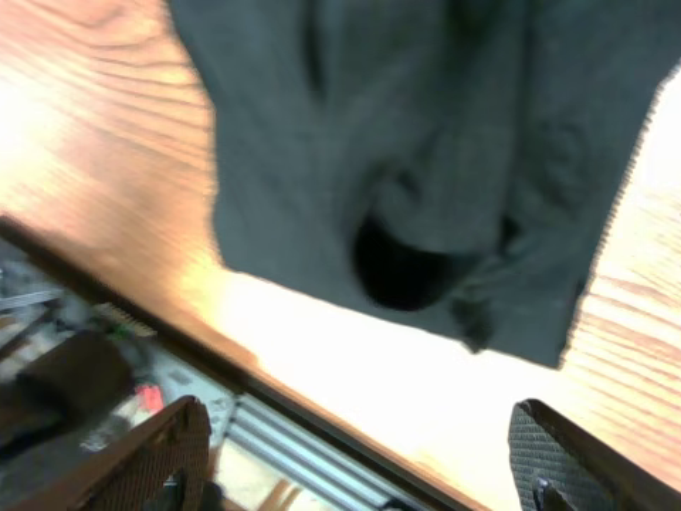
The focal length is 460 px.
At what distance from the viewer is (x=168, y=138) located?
11.39 inches

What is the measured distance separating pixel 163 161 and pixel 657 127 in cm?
27.1

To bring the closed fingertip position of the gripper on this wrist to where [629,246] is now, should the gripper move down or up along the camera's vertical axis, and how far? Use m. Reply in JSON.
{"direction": "up", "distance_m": 0.039}

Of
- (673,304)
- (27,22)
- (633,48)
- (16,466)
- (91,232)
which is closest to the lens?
(633,48)

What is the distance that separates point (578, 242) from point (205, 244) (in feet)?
0.746

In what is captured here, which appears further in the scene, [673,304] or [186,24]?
[186,24]

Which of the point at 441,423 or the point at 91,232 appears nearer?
the point at 441,423

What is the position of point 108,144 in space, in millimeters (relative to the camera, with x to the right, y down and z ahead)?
(-154, -74, 310)

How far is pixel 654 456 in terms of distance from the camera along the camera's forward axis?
25.3 cm

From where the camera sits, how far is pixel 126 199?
1.064ft

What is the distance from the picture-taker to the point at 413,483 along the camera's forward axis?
0.330 metres

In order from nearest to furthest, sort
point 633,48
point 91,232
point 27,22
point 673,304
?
point 633,48, point 673,304, point 27,22, point 91,232

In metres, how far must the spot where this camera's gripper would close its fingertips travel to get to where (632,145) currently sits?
0.178

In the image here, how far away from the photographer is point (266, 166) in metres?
0.264

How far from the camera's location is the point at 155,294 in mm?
355

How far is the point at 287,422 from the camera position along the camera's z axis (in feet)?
1.114

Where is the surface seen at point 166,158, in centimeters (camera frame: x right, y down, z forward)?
(-11.0, -6.2, 29.6)

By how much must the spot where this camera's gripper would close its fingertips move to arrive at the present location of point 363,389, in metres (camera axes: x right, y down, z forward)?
(0.013, 0.057, 0.220)

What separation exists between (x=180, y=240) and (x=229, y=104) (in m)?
0.109

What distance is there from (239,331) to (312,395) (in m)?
0.071

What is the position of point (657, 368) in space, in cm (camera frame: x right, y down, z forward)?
(16.5, 5.9, 23.2)

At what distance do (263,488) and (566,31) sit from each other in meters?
0.386

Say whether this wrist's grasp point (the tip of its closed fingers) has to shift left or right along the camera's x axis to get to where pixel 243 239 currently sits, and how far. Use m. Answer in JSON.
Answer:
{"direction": "left", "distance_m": 0.065}

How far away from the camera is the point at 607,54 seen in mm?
182

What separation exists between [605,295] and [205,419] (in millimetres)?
209

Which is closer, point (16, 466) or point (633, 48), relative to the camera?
point (633, 48)

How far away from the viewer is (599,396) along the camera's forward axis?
251 millimetres
